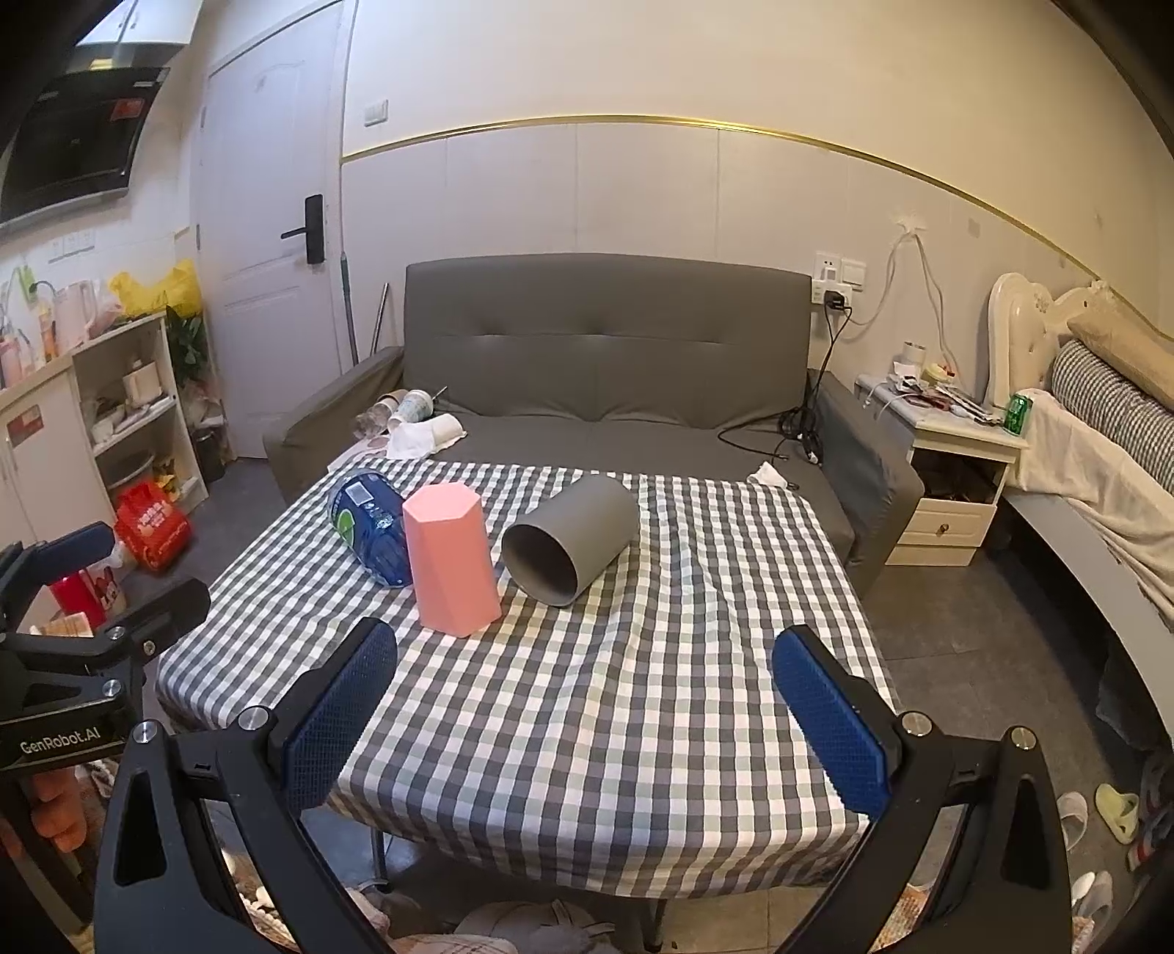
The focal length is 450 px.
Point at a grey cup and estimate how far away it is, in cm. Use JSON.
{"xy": [571, 538], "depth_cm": 31.0}
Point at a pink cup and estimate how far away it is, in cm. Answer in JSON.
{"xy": [452, 562], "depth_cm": 28.1}
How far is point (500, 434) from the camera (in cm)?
112.1
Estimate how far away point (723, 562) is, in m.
0.381
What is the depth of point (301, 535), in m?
0.399
